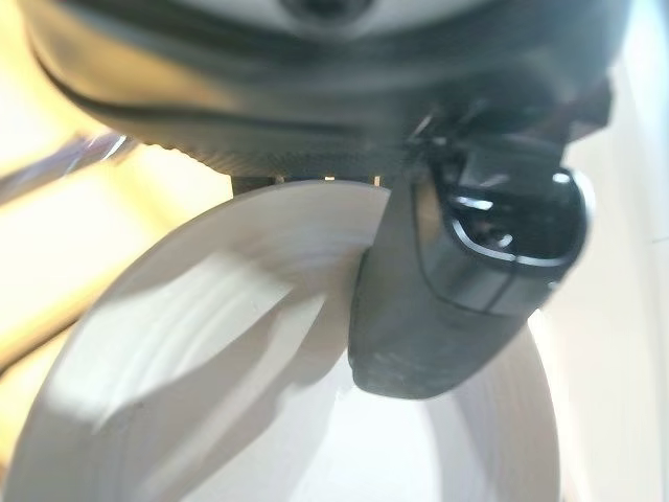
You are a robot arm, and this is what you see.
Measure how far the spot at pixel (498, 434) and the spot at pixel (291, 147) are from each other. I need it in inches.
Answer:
approx. 5.1in
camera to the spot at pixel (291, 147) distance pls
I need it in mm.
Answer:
approx. 73mm
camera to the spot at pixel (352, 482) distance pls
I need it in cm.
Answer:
approx. 13.1cm
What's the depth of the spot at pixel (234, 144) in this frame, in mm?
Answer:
approx. 72mm
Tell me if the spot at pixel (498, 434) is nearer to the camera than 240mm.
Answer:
yes
